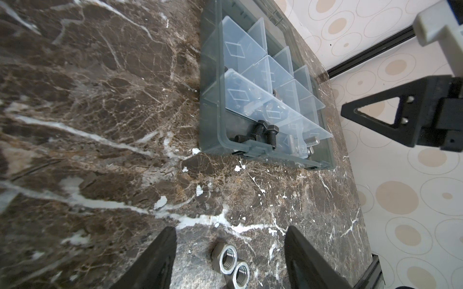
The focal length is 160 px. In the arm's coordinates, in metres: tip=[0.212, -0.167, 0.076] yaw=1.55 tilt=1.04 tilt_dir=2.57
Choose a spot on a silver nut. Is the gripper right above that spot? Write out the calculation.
Silver nut: pixel (224, 256)
Spot straight below the gripper: (173, 229)
Gap right in the picture ≈ 0.053 m
Gap up in the picture ≈ -0.027 m
Picture right, in the arm's axes = (cos(yaw), sin(yaw)) = (cos(1.55), sin(1.55)) = (0.021, 1.000)
Picture up, in the arm's axes = (-sin(yaw), cos(yaw)) = (-1.000, 0.021)
Move = gap right · picture right + gap up · picture up = 0.053 · (0.021, 1.000) + (-0.027) · (-1.000, 0.021) = (0.028, 0.052) m
New position = tip + move = (0.212, -0.167) + (0.028, 0.052) = (0.240, -0.115) m
Length of the move = √(0.028² + 0.052²) = 0.059 m
Lined up (within 0.02 m)? 0.059 ≥ 0.02, so no
